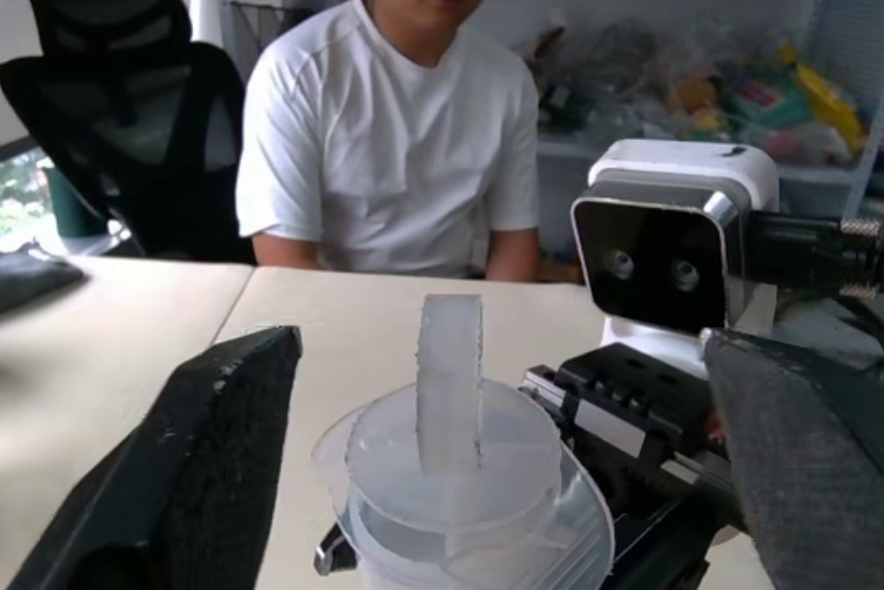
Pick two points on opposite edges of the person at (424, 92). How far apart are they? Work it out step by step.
Physical size ≈ 40.2 cm
Edges: (246, 92), (535, 92)
Size in the image = 535 − 246 = 289 px
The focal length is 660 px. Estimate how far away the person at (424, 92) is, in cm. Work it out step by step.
Distance from the camera = focal length × physical size ÷ size in the image = 660 × 40.2 ÷ 289 = 91.8 cm
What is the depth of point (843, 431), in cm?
6.8
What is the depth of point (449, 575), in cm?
11.3
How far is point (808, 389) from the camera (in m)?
0.07
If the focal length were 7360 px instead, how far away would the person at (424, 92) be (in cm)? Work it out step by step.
Distance from the camera = focal length × physical size ÷ size in the image = 7360 × 40.2 ÷ 289 = 1023.8 cm
